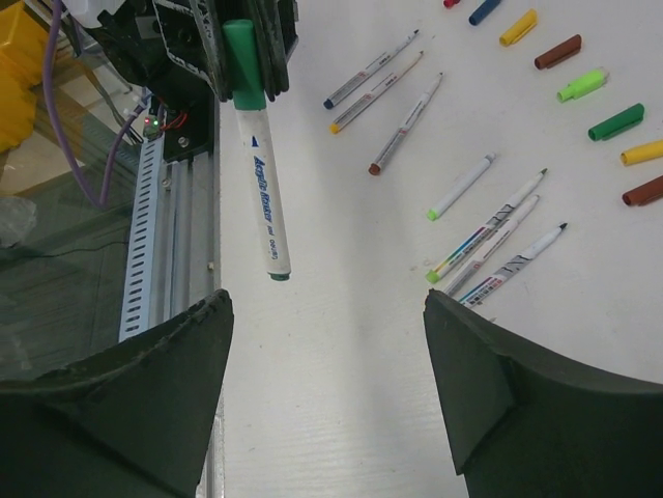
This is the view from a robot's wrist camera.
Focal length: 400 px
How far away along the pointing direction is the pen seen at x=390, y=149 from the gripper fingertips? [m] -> Approx. 0.245 m.
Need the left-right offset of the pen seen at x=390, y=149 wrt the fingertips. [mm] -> Right by 56 mm.
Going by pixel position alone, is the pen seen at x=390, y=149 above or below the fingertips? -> Above.
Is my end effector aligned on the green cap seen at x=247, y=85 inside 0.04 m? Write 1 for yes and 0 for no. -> 0
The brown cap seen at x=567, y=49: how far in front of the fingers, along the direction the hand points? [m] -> Approx. 0.295 m.
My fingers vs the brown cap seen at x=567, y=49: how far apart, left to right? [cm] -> Right by 21.6 cm.
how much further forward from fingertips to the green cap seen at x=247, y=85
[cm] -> Approx. 6.2 cm.
